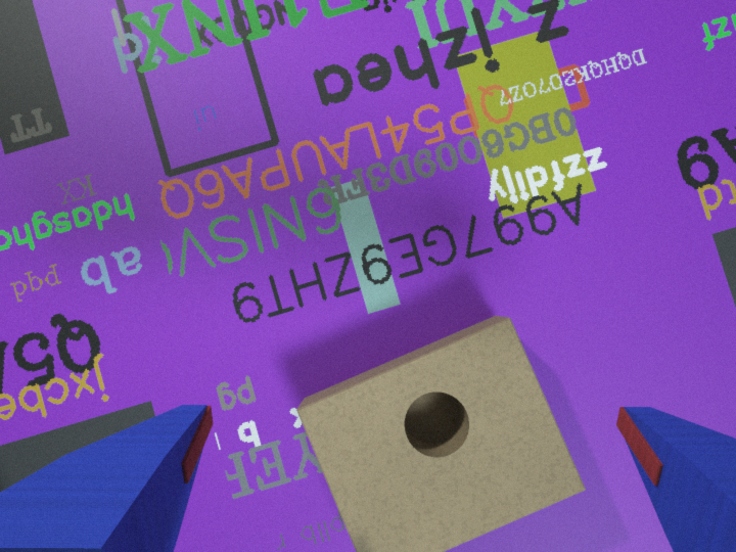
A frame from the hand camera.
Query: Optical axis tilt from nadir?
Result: 2°
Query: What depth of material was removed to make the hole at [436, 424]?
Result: 1.7 cm
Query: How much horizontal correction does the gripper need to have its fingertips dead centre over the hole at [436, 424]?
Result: 1.4 cm
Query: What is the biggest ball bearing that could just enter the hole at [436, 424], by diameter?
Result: 2.0 cm
